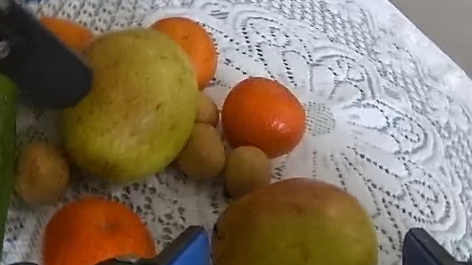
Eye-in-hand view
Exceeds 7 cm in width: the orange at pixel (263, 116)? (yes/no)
No

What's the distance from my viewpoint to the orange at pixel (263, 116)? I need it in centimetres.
24.9

